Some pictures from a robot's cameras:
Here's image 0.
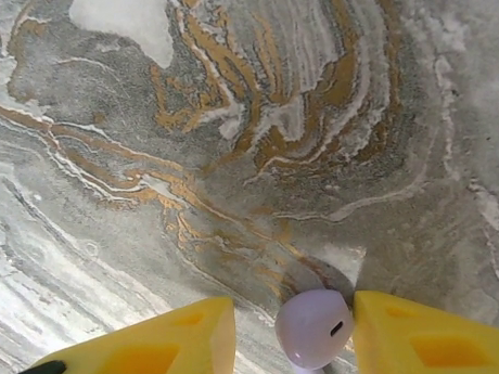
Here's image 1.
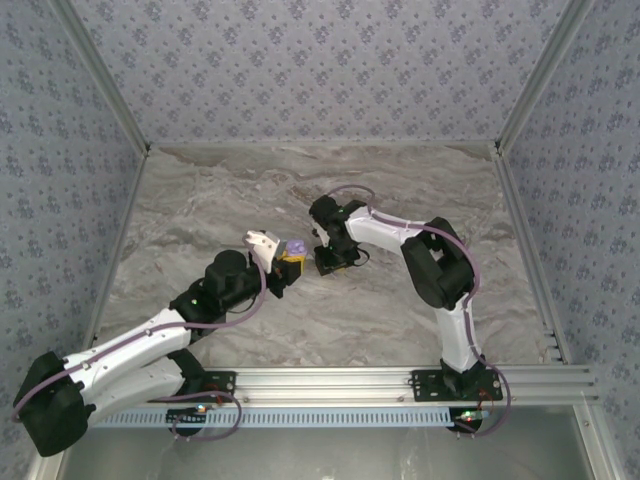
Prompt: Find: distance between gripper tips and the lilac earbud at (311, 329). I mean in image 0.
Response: 0.008 m.

